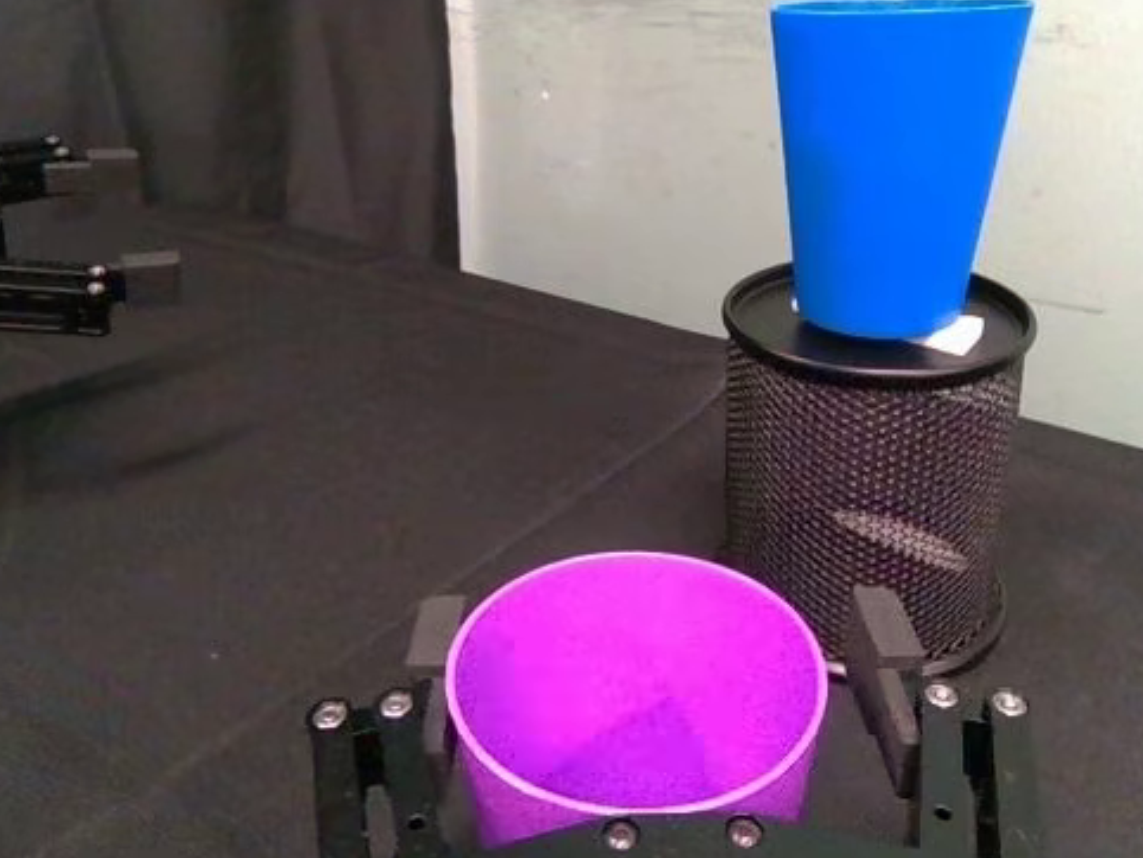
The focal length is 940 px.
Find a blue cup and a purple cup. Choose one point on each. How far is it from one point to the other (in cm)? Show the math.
Blue cup: pixel (899, 86), depth: about 20.9 cm
Purple cup: pixel (629, 683), depth: about 16.9 cm
Gap across the image: about 13.4 cm
Depth gap = 20.9 - 16.9 = 4.0 cm
Total distance = sqrt(gap across the image^2 + depth gap^2) = sqrt(13.4^2 + 4.0^2) = 14.0 cm
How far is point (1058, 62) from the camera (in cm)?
63.0
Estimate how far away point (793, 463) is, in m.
0.247
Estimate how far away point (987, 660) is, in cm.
26.8
